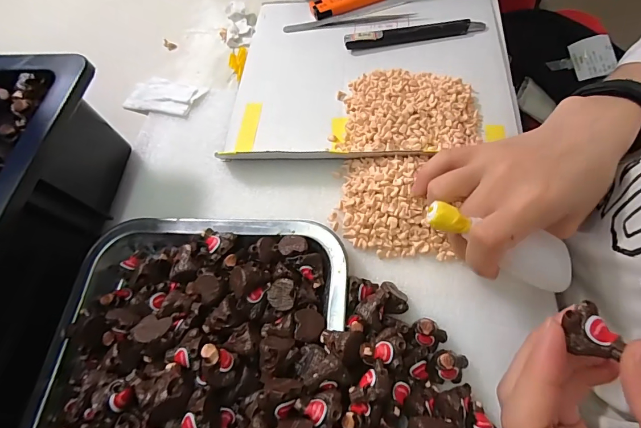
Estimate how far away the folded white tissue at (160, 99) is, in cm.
34.6
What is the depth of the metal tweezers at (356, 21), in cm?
37.6
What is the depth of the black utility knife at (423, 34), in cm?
35.4
